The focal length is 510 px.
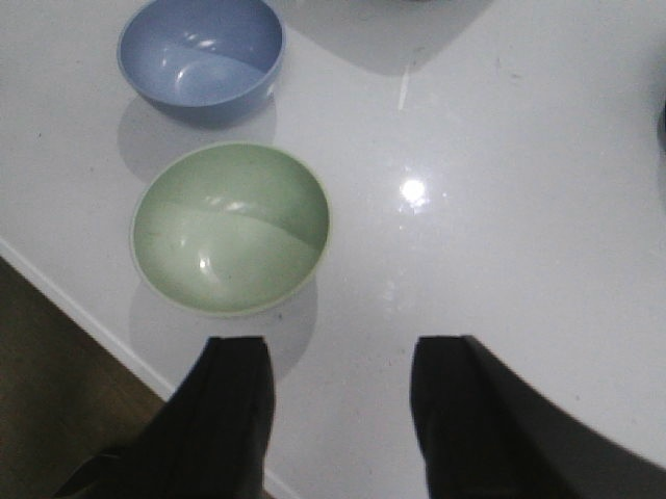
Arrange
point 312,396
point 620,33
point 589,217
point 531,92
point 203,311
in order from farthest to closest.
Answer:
point 620,33 > point 531,92 > point 589,217 > point 312,396 > point 203,311

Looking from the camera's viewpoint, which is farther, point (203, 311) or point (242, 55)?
point (242, 55)

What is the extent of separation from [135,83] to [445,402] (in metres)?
0.40

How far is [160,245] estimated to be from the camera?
1.183ft

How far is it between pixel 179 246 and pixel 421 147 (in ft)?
0.71

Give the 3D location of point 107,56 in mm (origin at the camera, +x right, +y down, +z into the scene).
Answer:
(-207, -169, 482)

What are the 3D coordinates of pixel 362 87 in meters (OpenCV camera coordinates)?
(0.030, -0.136, 0.465)

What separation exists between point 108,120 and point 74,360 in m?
0.86

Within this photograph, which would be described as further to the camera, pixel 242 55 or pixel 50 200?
pixel 242 55

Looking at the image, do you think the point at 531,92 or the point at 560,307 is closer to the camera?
the point at 560,307

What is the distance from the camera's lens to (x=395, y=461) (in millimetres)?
331

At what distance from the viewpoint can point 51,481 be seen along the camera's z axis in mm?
1027

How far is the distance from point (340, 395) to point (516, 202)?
0.21 m

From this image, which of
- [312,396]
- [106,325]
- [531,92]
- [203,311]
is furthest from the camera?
[531,92]

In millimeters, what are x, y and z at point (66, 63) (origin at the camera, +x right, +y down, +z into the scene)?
(-244, -161, 478)

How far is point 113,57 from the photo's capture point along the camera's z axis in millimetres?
482

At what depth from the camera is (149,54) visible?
1.465 ft

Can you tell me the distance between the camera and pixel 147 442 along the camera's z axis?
3.11 inches

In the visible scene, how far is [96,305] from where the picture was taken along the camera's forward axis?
37.9 centimetres

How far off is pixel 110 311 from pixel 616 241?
38.4 centimetres

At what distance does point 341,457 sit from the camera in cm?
33.2

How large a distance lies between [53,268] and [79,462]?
83.4cm

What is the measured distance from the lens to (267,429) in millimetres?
104
